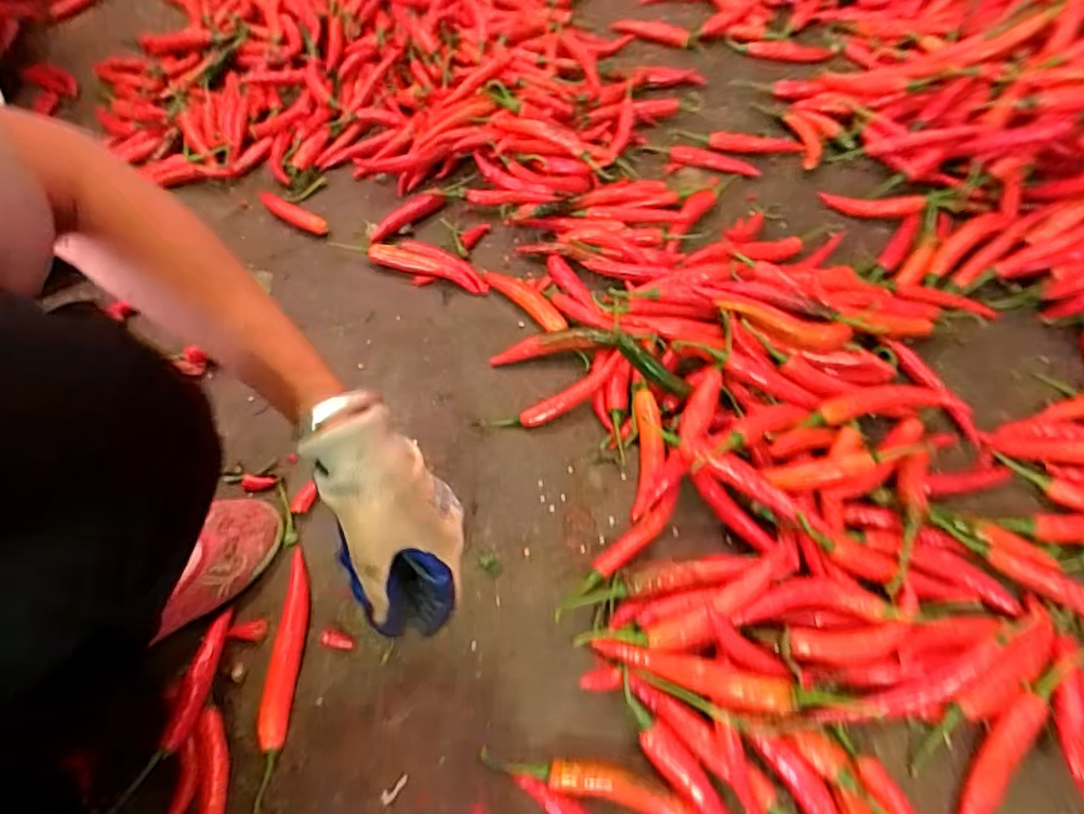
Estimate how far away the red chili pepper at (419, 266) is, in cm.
68.4
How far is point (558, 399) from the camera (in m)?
0.557
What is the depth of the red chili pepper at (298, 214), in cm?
73.1
